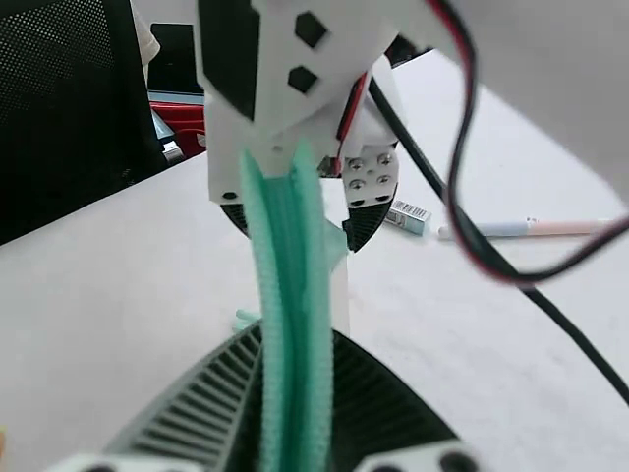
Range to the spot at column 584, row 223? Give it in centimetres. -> Maybe 35.6 cm.
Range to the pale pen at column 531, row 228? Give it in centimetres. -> Maybe 35.6 cm.
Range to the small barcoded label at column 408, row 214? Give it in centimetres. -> Maybe 36.6 cm.
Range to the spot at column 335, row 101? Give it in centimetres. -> Maybe 13.1 cm.
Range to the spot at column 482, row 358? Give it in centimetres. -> Maybe 28.1 cm.
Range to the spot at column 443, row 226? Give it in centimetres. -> Maybe 36.5 cm.
